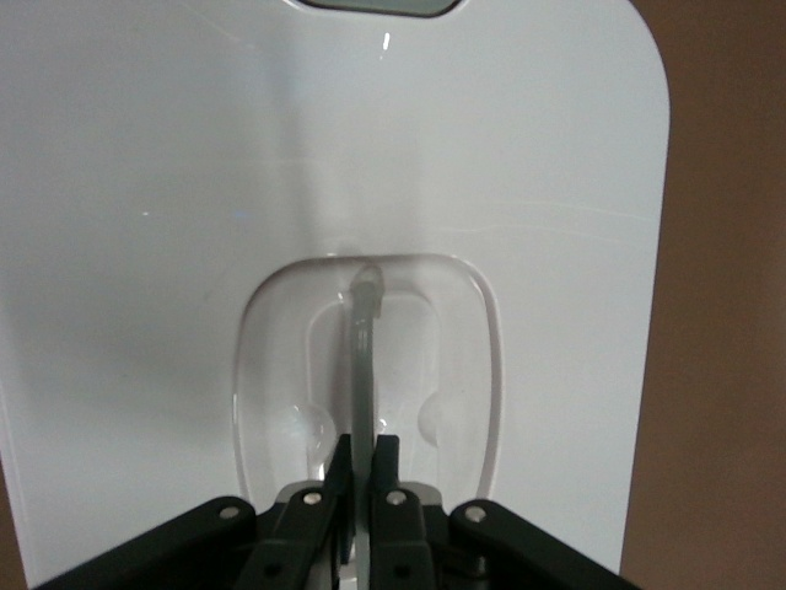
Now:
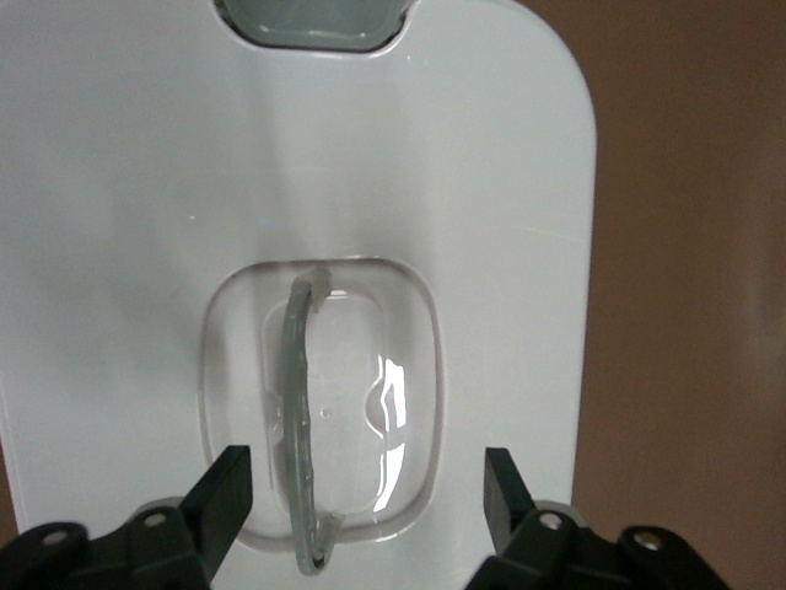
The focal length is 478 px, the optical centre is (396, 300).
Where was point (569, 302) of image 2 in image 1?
[638, 303]
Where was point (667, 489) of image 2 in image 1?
[710, 502]
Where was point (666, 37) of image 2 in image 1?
[718, 20]
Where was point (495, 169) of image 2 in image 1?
[563, 153]
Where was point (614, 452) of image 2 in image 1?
[655, 463]
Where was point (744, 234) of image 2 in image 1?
out of view
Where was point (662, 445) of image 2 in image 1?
[706, 455]
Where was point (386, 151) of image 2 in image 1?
[445, 132]
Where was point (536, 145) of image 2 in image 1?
[608, 127]
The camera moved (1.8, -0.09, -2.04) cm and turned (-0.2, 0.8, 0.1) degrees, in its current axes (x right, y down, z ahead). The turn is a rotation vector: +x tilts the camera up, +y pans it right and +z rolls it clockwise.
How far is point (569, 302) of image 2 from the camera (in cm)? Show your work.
In image 1: (638, 303)
Lens distortion: small
Corrected for the turn = (638, 303) rotated by (0.2, -0.8, -0.1) degrees = (630, 301)
Parallax in x = 630 - 569 = 61 px
Pixels from centre = 630 - 396 = 234 px
Depth = (focal length * move right - pixels from centre * move ahead) / parallax = (478 * 1.8 - 234 * (-2.04)) / 61 = (860.4 - (-477.36)) / 61 = 1337.76 / 61 = 21.9 cm
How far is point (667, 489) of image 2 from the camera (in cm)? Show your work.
In image 1: (710, 502)
Lens distortion: small
Corrected for the turn = (710, 502) rotated by (0.2, -0.8, -0.1) degrees = (700, 498)
Parallax in x = 700 - 667 = 33 px
Pixels from centre = 700 - 396 = 304 px
Depth = (focal length * move right - pixels from centre * move ahead) / parallax = (478 * 1.8 - 304 * (-2.04)) / 33 = (860.4 - (-620.16)) / 33 = 1480.56 / 33 = 44.9 cm
